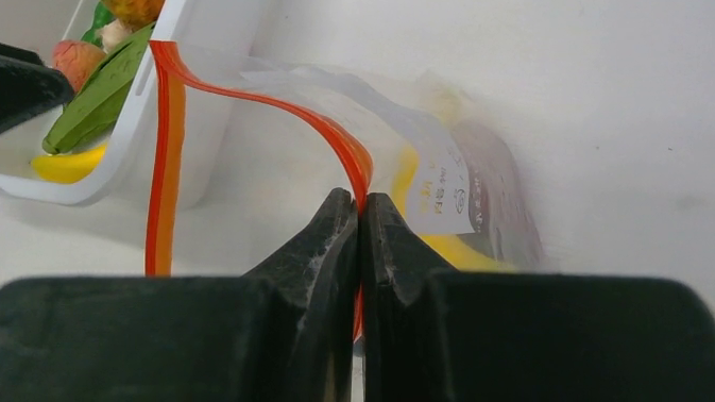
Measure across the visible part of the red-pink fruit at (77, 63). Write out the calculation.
Real size ≈ 5.1 cm
Opposite edges: (55, 46), (91, 73)
Apparent size = √((91 - 55)² + (73 - 46)²) = 45 px
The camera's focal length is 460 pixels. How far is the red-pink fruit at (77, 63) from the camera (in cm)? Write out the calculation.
Distance = focal length · real size / apparent size = 460 · 5.1 / 45 = 52.1 cm
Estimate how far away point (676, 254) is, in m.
0.327
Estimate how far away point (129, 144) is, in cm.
32.9
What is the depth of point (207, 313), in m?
0.034
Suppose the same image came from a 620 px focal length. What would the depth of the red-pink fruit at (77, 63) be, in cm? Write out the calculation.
Distance = focal length · real size / apparent size = 620 · 5.1 / 45 = 70.3 cm
